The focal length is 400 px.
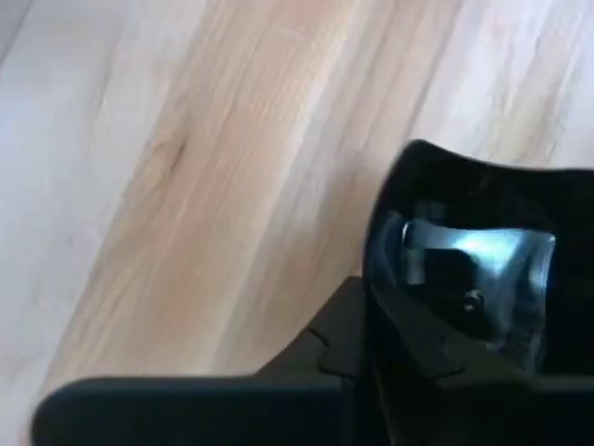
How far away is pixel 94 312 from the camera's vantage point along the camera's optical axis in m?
0.131

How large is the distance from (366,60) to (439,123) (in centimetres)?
3.4

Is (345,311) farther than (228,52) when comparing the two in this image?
No

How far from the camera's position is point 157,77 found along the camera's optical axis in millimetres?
131

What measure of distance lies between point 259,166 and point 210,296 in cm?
4.6

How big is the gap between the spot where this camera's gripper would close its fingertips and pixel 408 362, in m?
0.039

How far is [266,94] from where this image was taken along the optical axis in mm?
135

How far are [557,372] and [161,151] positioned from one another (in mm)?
147

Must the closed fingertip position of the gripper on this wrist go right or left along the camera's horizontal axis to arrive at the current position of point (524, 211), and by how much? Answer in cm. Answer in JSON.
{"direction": "right", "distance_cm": 5.8}

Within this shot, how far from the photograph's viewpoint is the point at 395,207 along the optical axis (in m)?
0.132

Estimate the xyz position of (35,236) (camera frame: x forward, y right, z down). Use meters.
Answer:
(0.128, -0.079, 0.004)

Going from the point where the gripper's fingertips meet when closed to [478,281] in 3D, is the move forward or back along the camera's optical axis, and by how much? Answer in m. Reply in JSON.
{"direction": "forward", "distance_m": 0.023}

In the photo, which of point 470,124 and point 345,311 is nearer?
point 345,311

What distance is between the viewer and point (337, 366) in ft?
0.200

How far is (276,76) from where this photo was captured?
135 mm

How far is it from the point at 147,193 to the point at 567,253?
14.0 cm

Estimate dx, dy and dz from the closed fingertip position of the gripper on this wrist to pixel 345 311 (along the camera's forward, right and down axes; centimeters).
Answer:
(-2.5, -0.9, -0.1)

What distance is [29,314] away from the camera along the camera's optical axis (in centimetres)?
12.8

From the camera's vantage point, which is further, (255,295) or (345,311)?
(255,295)

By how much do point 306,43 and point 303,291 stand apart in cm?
8.4

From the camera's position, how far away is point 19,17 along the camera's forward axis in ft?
0.415

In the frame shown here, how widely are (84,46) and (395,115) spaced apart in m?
0.102

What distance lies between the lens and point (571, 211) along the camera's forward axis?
130 millimetres

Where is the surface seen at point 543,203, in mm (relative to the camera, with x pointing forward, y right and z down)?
(131, 84, -7)

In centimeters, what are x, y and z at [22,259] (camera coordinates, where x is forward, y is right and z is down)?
(12.8, -8.3, 1.1)
